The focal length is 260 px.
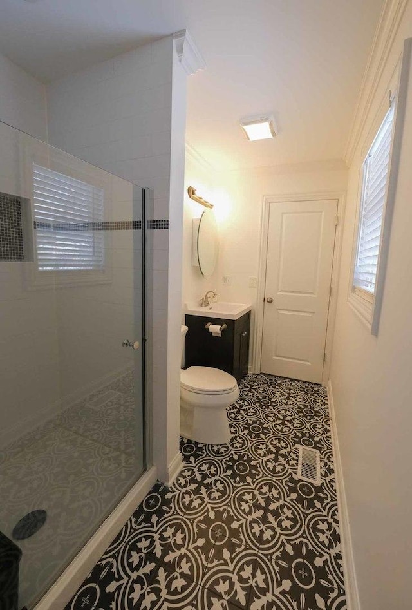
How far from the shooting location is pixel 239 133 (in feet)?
7.11

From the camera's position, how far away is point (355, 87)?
1587 mm

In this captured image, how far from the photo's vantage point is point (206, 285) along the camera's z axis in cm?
306

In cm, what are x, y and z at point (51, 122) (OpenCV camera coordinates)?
(-102, -121, 172)

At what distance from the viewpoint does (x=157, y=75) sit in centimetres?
135

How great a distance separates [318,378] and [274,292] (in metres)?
1.07

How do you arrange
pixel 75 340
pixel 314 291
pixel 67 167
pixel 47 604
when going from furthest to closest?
pixel 314 291, pixel 75 340, pixel 67 167, pixel 47 604

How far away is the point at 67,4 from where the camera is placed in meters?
1.18

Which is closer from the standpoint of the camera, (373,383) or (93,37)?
(373,383)

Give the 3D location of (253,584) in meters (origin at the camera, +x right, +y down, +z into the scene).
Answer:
(0.20, 1.16, 1.08)

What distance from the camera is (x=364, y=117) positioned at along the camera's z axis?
5.70 feet

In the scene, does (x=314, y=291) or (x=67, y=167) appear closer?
(x=67, y=167)

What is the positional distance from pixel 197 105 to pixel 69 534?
256cm

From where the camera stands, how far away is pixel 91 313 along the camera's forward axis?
4.96 feet

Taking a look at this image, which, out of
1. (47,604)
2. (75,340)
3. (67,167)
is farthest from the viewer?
(75,340)

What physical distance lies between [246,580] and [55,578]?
0.77 meters

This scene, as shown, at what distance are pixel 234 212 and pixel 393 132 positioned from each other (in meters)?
2.13

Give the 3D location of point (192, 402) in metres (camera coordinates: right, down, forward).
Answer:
(-0.09, 0.70, 1.85)

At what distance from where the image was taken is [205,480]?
5.22 ft

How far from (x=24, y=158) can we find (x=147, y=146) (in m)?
0.63

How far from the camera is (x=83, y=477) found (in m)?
1.33

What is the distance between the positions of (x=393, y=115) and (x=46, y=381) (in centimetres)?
223

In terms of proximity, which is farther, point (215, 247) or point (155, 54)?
point (215, 247)
